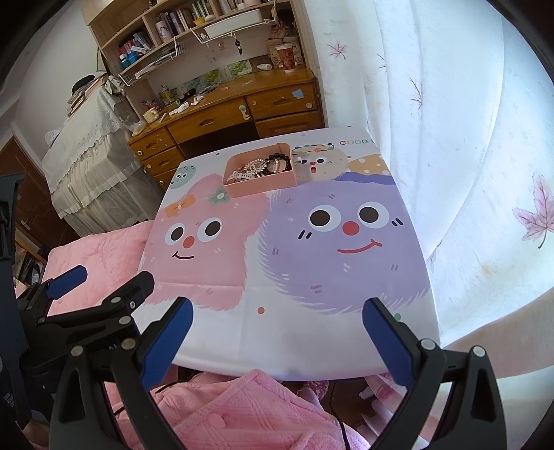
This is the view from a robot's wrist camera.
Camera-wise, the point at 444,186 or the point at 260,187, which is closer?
The point at 444,186

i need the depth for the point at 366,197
42.2 cm

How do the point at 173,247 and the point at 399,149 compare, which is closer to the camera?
The point at 399,149

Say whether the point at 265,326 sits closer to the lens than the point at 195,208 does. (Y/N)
Y

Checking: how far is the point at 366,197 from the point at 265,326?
33.0 cm

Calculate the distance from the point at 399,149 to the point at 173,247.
55.6 cm

